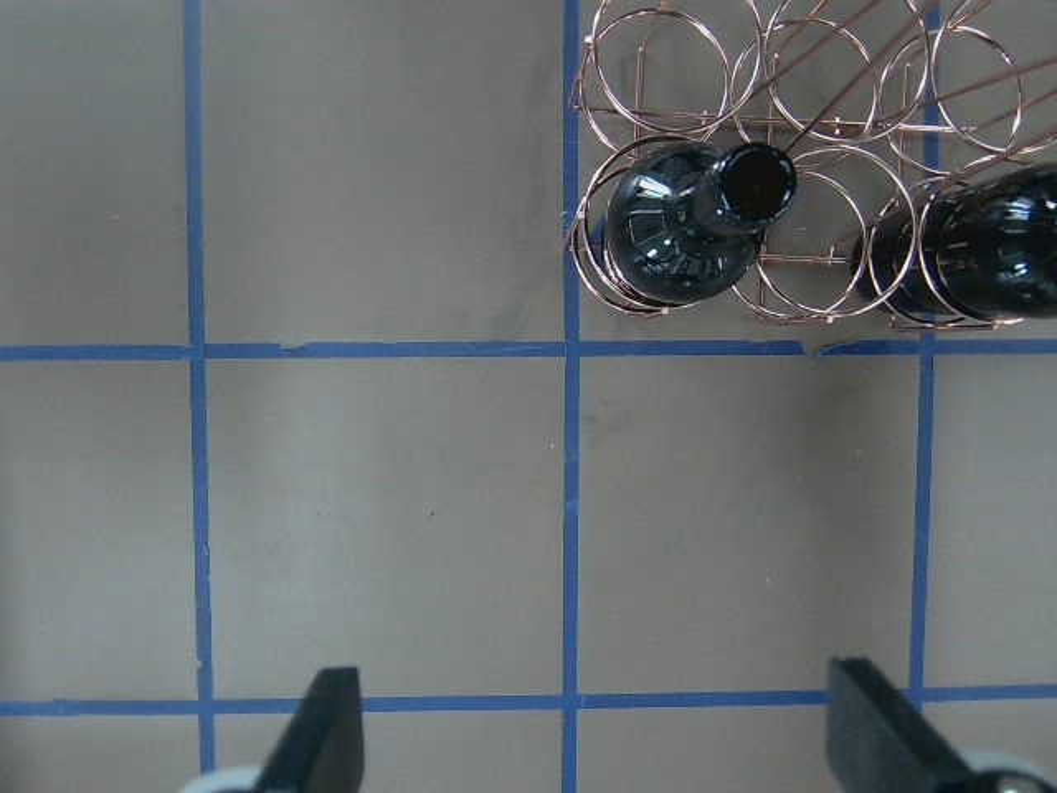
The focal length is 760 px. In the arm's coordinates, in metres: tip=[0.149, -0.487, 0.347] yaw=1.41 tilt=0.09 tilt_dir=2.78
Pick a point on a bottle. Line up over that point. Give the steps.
Bottle: pixel (691, 210)
Where the gripper would land: (544, 479)
Gap right in the image ≈ 0.052 m
Gap up in the image ≈ 0.127 m
Image right, in the arm's axes = (cos(yaw), sin(yaw)) = (cos(1.41), sin(1.41)) = (0.160, 0.987)
Image up, in the arm's axes = (-sin(yaw), cos(yaw)) = (-0.987, 0.160)
Move = gap right × image right + gap up × image up = 0.052 × (0.160, 0.987) + 0.127 × (-0.987, 0.160) = (-0.117, 0.072) m
Goal = tip + move = (0.149, -0.487) + (-0.117, 0.072) = (0.032, -0.415) m
Distance to move = √((-0.117)² + 0.072²) = 0.137 m
Lined up already (within 0.02 m)? 0.137 ≥ 0.02, so no
